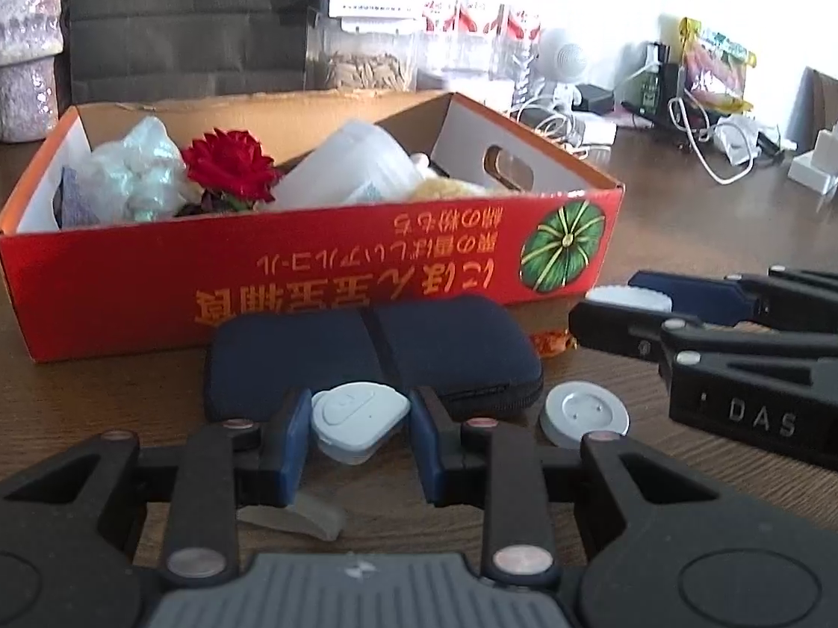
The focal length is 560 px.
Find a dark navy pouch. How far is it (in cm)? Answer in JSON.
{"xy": [373, 355], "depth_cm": 22.0}
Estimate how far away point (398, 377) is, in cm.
21.2
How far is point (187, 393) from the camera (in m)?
0.234
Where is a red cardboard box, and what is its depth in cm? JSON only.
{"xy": [306, 272], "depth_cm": 25.5}
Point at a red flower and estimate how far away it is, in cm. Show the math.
Location: (231, 164)
Opposite edges: (181, 148), (279, 174)
Apparent size = √((279 − 181)² + (174 − 148)²) = 101 px
Actual size ≈ 5.8 cm
Distance from the camera = focal length × actual size / apparent size = 560 × 5.8 / 101 = 32.2 cm
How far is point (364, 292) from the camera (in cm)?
27.3
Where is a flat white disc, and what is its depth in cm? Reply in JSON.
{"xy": [586, 414], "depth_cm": 22.3}
